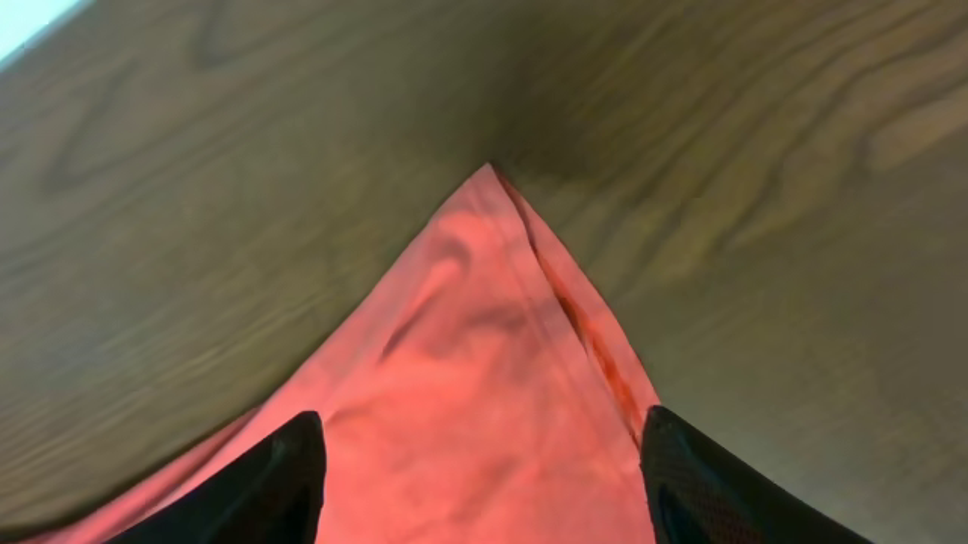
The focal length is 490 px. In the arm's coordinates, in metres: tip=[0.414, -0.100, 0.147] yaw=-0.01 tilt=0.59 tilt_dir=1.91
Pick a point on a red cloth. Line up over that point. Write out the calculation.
Red cloth: at (475, 386)
Spot straight below the gripper: (549, 376)
Error right in the image ~ -0.038 m
Error up in the image ~ -0.005 m
Image right, in the arm's axes = (cos(yaw), sin(yaw)) = (cos(-0.01), sin(-0.01)) = (1.000, -0.010)
Image up, in the arm's axes = (-sin(yaw), cos(yaw)) = (0.010, 1.000)
Move = error right * image right + error up * image up = -0.038 * (1.000, -0.010) + (-0.005) * (0.010, 1.000) = (-0.038, -0.005) m
Goal = tip + move = (0.414, -0.100) + (-0.038, -0.005) = (0.376, -0.105) m
Distance to move = sqrt((-0.038)**2 + (-0.005)**2) = 0.038 m
Lined up before moving (within 0.02 m)? 0.038 >= 0.02, so no
